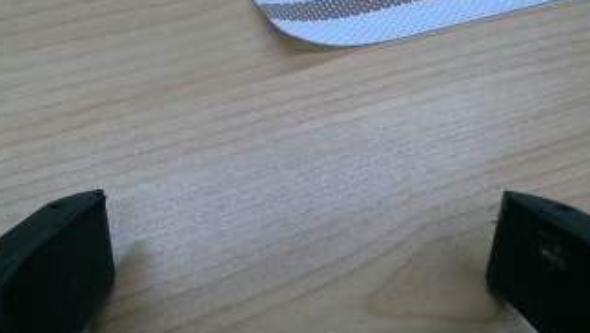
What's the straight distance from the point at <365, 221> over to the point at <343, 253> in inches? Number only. 0.4
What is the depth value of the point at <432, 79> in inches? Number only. 5.2
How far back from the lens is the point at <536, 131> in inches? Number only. 5.0
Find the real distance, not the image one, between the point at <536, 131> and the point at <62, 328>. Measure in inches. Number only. 5.3
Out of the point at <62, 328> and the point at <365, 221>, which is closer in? point at <62, 328>
